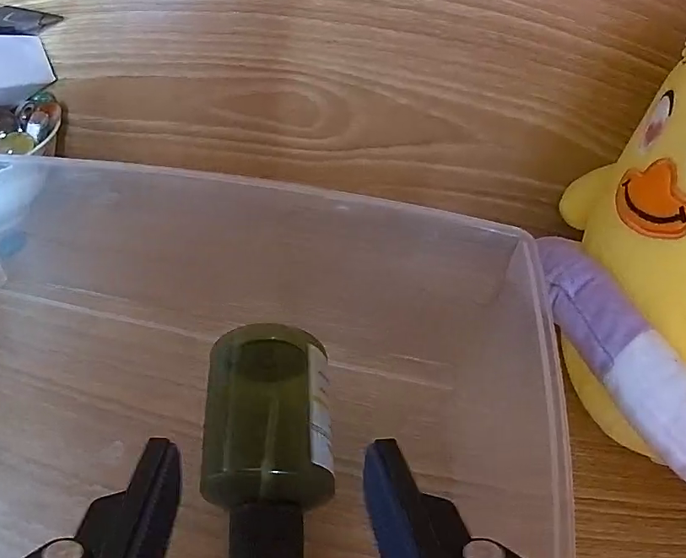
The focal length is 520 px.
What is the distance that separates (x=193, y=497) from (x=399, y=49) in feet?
0.726

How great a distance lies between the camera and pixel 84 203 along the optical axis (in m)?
0.192

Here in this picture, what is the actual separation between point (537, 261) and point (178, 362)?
14.6cm

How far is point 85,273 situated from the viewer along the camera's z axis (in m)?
0.220

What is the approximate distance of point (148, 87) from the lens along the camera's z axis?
0.270 metres

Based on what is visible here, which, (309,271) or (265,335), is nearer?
(265,335)

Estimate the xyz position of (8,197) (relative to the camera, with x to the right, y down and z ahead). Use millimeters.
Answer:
(-149, -40, 199)

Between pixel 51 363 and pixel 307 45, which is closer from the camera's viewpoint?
pixel 51 363

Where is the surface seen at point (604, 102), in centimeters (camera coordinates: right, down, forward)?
(13.8, -9.3, 23.7)

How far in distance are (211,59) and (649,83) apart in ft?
0.759

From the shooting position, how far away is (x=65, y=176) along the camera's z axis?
0.606 ft

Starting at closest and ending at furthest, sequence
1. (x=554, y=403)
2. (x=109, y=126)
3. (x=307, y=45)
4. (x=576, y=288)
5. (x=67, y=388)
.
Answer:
1. (x=554, y=403)
2. (x=576, y=288)
3. (x=67, y=388)
4. (x=307, y=45)
5. (x=109, y=126)

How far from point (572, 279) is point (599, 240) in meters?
0.034

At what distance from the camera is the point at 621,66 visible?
0.223 metres

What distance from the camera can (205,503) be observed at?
165mm

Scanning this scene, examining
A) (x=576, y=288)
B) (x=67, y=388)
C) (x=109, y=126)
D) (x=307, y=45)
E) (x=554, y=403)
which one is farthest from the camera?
(x=109, y=126)

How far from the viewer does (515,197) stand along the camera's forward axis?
283mm

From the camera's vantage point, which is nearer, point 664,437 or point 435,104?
point 664,437

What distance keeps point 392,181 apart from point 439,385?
0.124 meters

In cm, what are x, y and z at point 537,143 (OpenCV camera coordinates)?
(10.6, -7.3, 26.1)

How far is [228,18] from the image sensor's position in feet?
0.794

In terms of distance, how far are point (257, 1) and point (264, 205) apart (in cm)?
12.5

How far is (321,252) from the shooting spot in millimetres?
195
